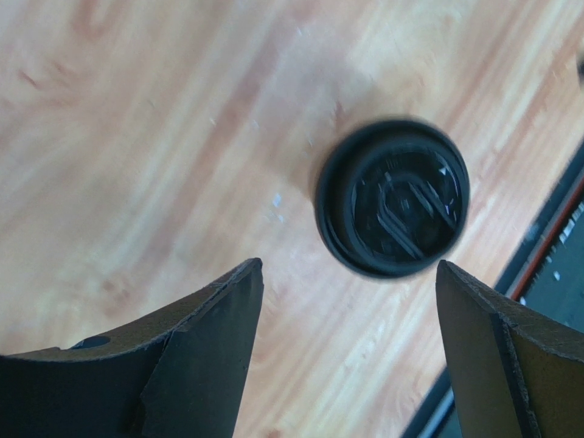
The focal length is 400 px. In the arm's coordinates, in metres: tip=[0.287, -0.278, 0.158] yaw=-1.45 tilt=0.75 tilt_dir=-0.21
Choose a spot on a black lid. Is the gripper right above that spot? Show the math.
Black lid: at (392, 193)
Where the gripper would land: (290, 214)
Error right in the image ≈ 0.035 m
Error up in the image ≈ 0.024 m
Image right, in the arm's axes = (cos(yaw), sin(yaw)) = (cos(-1.45), sin(-1.45)) = (0.121, -0.993)
Image up, in the arm's axes = (-sin(yaw), cos(yaw)) = (0.993, 0.121)
Move = error right × image right + error up × image up = 0.035 × (0.121, -0.993) + 0.024 × (0.993, 0.121) = (0.028, -0.032) m
New position = tip + move = (0.287, -0.278) + (0.028, -0.032) = (0.315, -0.310) m
Length of the move = √(0.028² + (-0.032)²) = 0.043 m
Lined up (within 0.02 m)? 0.043 ≥ 0.02, so no
